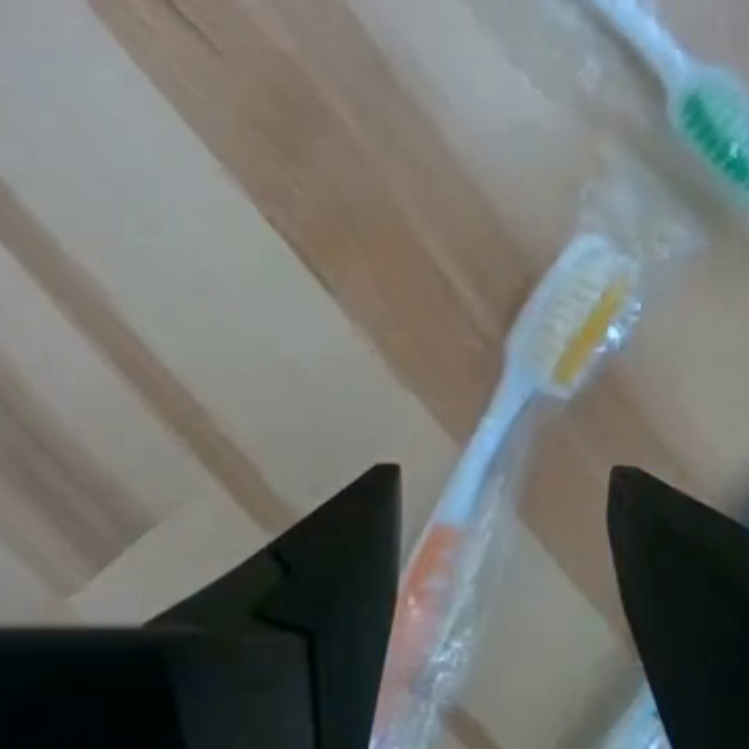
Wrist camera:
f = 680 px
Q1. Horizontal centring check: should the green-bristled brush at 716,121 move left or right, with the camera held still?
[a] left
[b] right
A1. a

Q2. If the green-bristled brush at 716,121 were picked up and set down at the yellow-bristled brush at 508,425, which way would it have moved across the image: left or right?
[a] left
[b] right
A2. a

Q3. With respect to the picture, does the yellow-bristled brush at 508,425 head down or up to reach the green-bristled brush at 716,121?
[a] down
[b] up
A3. b

